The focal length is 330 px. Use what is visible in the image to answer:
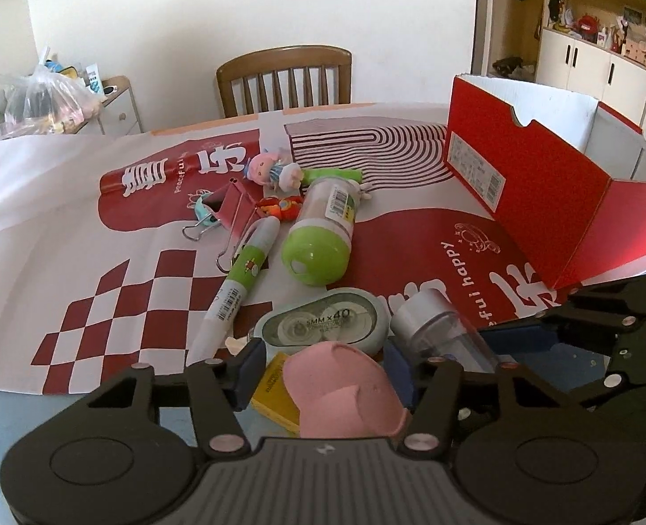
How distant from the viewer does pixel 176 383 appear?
88mm

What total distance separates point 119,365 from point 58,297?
5.09 inches

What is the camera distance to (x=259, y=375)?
4.99 inches

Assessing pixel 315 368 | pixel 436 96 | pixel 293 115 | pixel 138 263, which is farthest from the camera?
pixel 436 96

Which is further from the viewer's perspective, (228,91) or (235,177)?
(228,91)

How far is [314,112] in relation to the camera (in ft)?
1.637

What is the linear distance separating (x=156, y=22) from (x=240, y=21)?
0.962ft

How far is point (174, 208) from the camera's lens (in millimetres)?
320

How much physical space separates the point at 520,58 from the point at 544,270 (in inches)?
126.90

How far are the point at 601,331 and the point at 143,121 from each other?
4.346ft

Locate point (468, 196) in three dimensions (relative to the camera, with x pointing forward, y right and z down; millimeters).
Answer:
(318, 151, -69)

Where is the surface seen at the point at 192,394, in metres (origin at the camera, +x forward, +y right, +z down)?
(0.078, -0.034, 0.035)

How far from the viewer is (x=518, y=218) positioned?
0.255 m

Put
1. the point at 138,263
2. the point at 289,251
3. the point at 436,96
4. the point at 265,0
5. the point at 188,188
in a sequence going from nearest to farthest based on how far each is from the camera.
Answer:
1. the point at 289,251
2. the point at 138,263
3. the point at 188,188
4. the point at 265,0
5. the point at 436,96

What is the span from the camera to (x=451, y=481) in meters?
0.047

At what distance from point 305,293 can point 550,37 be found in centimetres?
268.9

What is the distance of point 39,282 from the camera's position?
25.5 cm

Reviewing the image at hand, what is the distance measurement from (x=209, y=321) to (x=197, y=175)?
0.229 metres

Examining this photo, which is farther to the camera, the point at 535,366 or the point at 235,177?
the point at 235,177

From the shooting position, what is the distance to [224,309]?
0.691ft

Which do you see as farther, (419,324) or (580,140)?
(580,140)

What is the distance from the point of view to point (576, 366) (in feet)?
0.576

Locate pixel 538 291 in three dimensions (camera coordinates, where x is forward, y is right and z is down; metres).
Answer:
(0.224, 0.172, 0.023)
